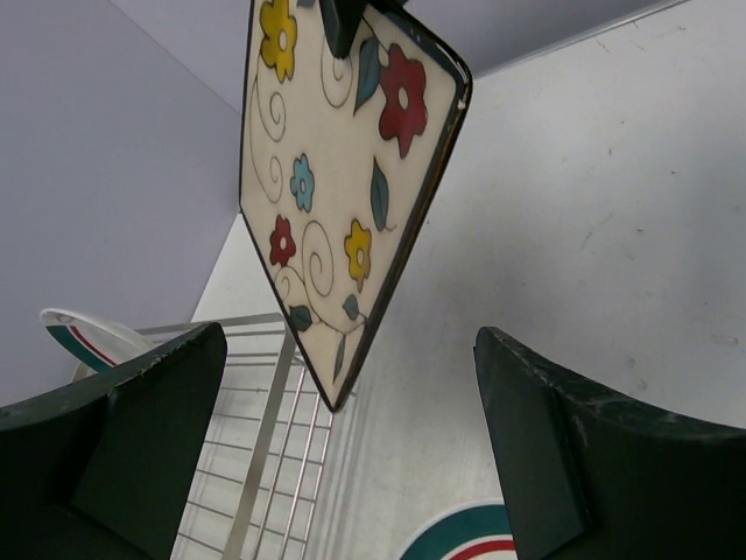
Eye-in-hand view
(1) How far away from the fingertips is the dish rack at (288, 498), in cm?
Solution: I estimate 34 cm.
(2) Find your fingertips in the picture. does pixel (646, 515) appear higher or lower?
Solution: In the picture, pixel (646, 515) appears lower than the fingertips.
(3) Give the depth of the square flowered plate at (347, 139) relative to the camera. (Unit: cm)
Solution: Depth: 22 cm.
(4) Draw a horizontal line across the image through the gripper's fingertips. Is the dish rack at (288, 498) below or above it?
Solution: In the image, the dish rack at (288, 498) is below the gripper's fingertips.
